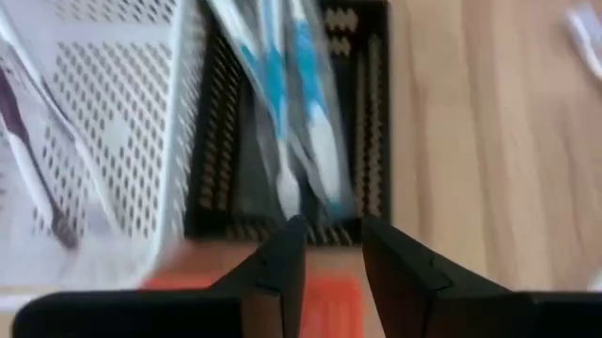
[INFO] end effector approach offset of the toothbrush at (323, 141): 0.079 m.
